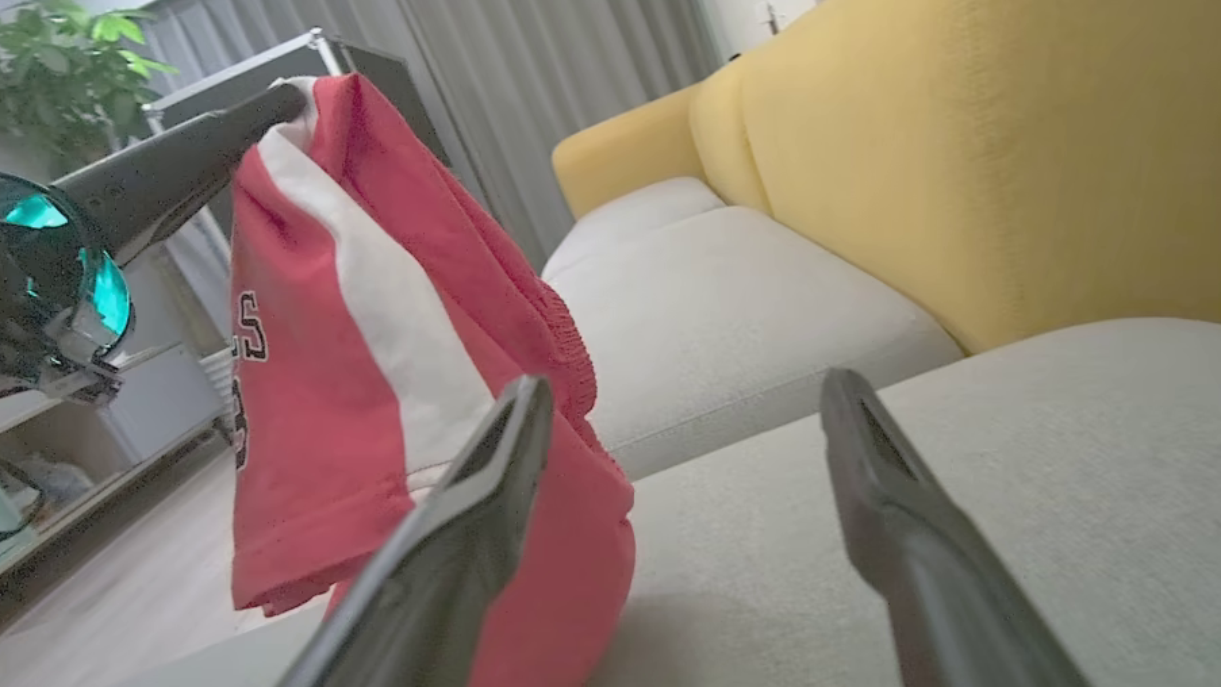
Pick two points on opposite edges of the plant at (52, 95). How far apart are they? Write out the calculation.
Physical size: about 62.3 cm
Opposite edges: (34, 152), (81, 5)
Size in the image = sqrt((81 - 34)^2 + (152 - 5)^2) = 154 px
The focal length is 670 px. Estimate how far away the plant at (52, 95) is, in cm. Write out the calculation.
Distance = focal length * physical size / size in the image = 670 * 62.3 / 154 = 271.0 cm
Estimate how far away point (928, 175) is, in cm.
62.9
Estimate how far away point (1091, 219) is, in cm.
55.3
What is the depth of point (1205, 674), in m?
0.212
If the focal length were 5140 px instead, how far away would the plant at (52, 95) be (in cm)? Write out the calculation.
Distance = focal length * physical size / size in the image = 5140 * 62.3 / 154 = 2079.4 cm
